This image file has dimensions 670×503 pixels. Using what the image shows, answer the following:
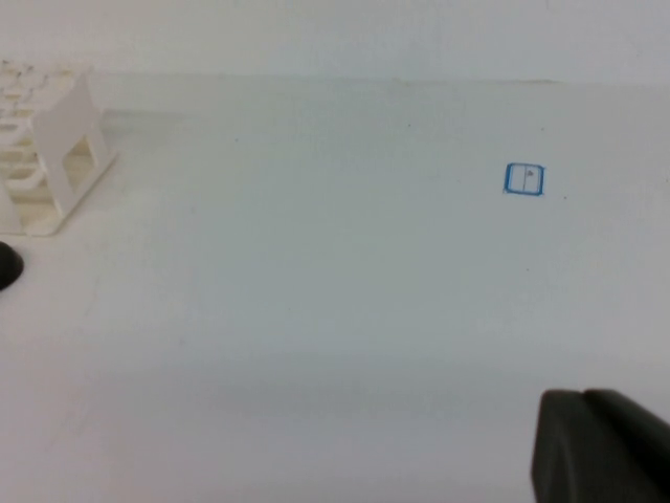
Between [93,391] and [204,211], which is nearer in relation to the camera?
[93,391]

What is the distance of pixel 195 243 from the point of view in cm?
40.3

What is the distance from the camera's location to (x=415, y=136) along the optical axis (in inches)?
20.04

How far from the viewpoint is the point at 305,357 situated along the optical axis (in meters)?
0.330

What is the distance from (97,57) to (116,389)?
0.397 m

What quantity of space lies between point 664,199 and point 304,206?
250 mm

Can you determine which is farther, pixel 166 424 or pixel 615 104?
pixel 615 104

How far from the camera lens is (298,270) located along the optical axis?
1.255 ft

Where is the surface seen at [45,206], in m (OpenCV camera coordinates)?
(-0.179, -0.033, 0.408)

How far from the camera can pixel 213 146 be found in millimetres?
497

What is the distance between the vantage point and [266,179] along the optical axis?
46.1cm

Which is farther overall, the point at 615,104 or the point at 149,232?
the point at 615,104

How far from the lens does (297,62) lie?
589mm

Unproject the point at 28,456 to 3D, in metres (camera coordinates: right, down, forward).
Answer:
(-0.133, 0.089, 0.286)

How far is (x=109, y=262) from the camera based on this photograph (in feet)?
1.275

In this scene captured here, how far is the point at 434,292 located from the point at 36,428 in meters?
0.219

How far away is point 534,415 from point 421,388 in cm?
5.4
